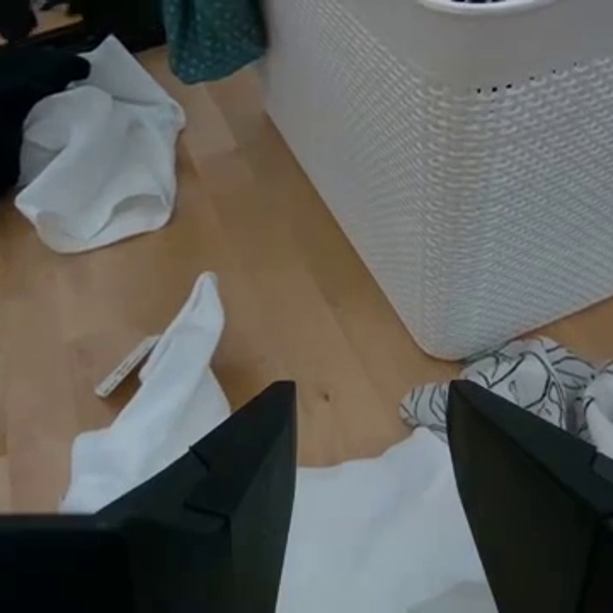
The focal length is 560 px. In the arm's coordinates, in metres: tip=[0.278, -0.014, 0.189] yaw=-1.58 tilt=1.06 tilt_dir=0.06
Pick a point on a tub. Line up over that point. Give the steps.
Tub: at (537, 155)
Going straight down, the gripper lands at: (396, 598)
Offset right in the picture ≈ 0.065 m
Offset up in the picture ≈ 0.120 m
Picture right, in the arm's axes = (cos(yaw), sin(yaw)) = (cos(-1.58), sin(-1.58)) = (-0.009, -1.000)
Picture up, in the arm's axes = (-sin(yaw), cos(yaw)) = (1.000, -0.009)
Move = offset right × picture right + offset up × picture up = 0.065 × (-0.009, -1.000) + 0.120 × (1.000, -0.009) = (0.119, -0.066) m
Target = tip + move = (0.278, -0.014) + (0.119, -0.066) = (0.397, -0.080) m
Distance to move = √(0.119² + (-0.066)²) = 0.136 m
Lined up to begin with (within 0.02 m)? 0.136 ≥ 0.02, so no
